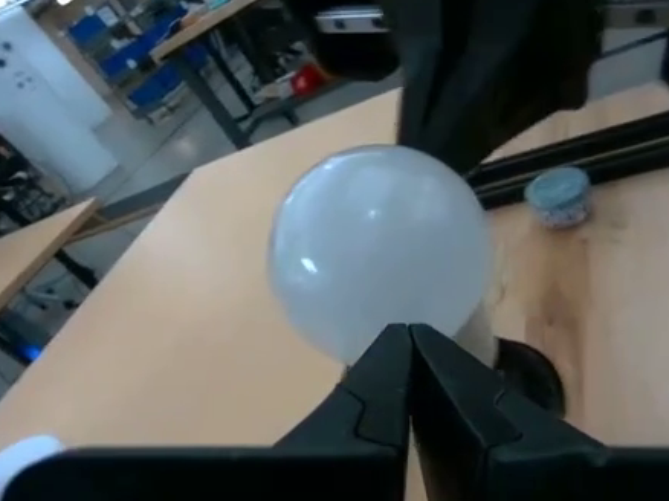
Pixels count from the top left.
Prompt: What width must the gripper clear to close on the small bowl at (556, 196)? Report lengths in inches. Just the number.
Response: 2.4

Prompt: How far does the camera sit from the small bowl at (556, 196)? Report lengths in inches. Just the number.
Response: 19.0

